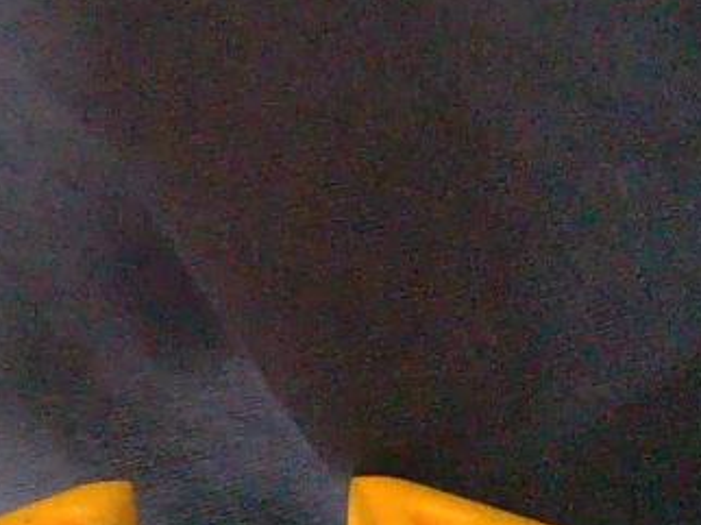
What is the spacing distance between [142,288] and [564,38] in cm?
6.0

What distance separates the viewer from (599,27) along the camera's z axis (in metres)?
0.097

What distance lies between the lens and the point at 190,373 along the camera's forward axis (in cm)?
11.2

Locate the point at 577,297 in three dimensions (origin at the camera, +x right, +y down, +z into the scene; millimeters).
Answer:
(26, 4, 105)

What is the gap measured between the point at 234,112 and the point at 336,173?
1.5cm

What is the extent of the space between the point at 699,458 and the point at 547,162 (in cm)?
4.0

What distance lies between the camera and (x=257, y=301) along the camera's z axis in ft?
0.357

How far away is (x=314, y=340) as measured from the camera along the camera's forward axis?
10.9 centimetres

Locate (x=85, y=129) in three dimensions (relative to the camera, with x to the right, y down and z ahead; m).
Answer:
(-0.034, -0.017, 0.105)

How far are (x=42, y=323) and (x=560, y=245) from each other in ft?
0.221

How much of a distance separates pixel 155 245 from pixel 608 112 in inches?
2.23

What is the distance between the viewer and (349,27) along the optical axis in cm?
9.9

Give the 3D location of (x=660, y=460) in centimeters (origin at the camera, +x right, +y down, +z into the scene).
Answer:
(3.7, 2.3, 11.0)

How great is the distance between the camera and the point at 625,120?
100 millimetres

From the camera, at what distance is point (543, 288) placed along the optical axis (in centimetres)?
10.5

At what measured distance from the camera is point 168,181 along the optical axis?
0.347 ft

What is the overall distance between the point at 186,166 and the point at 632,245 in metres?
0.054

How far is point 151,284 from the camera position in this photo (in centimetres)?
10.9
